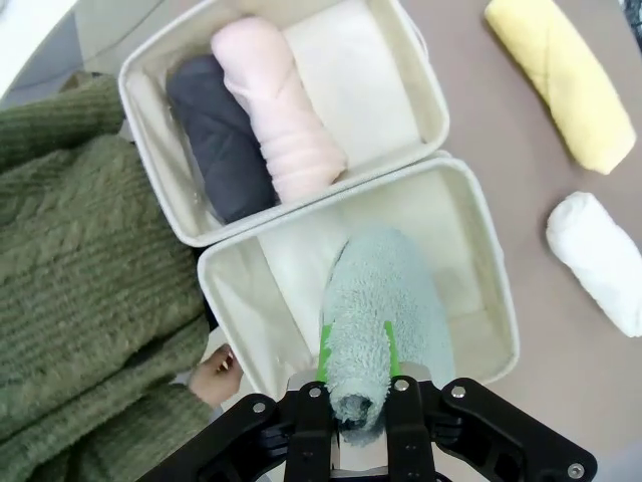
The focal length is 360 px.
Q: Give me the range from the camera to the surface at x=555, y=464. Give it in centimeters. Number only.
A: 6.8
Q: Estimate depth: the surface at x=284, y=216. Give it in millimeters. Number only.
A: 320
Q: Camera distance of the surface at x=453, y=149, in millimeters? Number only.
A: 403
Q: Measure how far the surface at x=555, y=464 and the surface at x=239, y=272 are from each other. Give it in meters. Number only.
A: 0.375
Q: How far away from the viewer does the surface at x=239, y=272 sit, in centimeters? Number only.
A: 41.1
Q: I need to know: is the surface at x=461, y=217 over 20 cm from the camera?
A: Yes.
